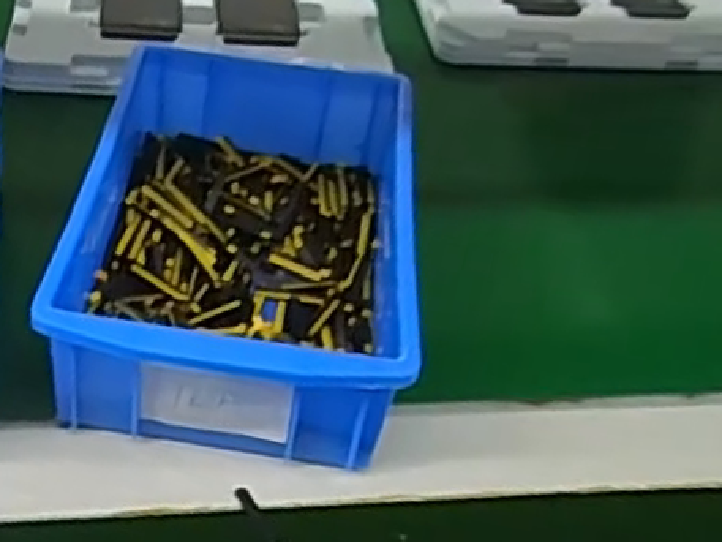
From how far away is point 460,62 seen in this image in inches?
25.25

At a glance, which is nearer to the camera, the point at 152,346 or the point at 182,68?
the point at 152,346

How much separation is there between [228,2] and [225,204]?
0.683ft

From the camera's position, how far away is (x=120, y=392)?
1.220 feet

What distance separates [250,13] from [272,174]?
172 millimetres

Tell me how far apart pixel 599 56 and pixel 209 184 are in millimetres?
299

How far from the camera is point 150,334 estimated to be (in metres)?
0.35

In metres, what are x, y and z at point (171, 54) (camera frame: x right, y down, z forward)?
(-0.092, -0.105, 0.493)

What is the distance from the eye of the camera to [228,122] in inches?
20.33

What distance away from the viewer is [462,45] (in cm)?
64.3

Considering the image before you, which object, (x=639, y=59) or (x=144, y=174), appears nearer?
(x=144, y=174)

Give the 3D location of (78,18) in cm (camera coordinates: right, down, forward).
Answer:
(-16.6, -15.0, 59.0)

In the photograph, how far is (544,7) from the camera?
27.27 inches

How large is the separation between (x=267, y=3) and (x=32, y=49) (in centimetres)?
15.6

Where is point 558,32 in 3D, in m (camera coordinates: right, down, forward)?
(0.120, -0.148, 0.662)

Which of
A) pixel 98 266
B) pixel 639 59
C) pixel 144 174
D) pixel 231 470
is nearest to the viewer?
pixel 231 470

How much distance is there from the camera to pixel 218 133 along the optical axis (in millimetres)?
519

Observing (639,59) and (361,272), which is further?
(639,59)

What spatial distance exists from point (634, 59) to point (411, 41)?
0.14 metres

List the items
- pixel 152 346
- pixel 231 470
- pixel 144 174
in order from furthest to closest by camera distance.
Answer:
1. pixel 144 174
2. pixel 231 470
3. pixel 152 346

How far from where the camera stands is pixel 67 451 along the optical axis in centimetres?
38.3

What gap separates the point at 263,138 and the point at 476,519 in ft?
0.72

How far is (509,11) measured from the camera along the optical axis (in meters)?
0.67
